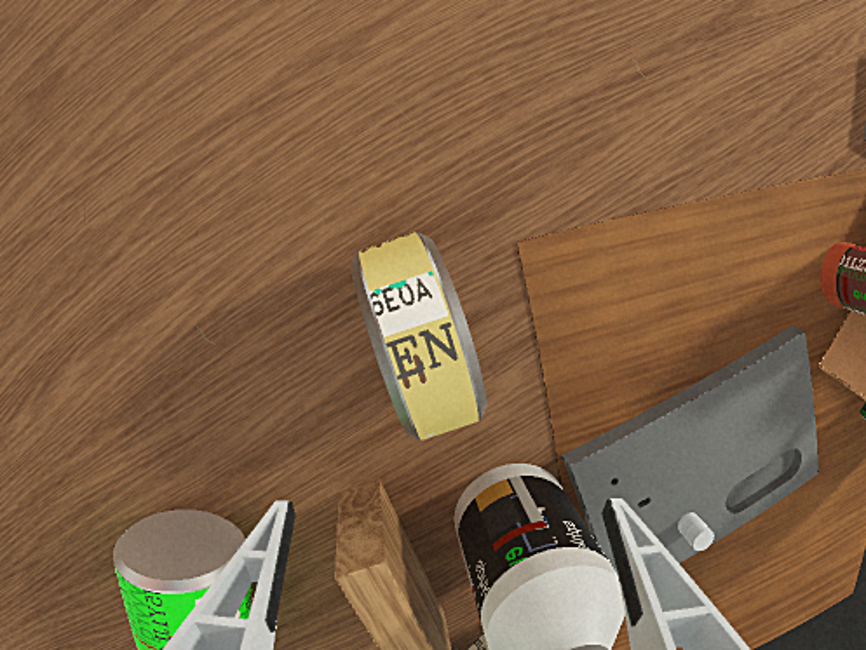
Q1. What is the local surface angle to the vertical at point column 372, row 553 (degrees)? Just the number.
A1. 0

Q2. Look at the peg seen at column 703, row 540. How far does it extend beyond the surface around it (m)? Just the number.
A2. 0.021

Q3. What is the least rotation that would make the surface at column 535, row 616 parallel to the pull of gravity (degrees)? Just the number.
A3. 37

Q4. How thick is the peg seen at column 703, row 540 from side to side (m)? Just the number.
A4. 0.015

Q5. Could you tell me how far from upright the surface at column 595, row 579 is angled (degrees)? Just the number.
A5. 37

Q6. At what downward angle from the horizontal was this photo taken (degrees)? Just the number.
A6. 75

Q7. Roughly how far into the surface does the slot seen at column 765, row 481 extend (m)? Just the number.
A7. 0.008

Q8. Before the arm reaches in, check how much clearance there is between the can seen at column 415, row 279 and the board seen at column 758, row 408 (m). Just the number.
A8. 0.080

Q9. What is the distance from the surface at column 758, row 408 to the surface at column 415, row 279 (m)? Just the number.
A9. 0.244

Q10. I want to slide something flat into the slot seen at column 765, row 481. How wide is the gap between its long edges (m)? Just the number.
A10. 0.026

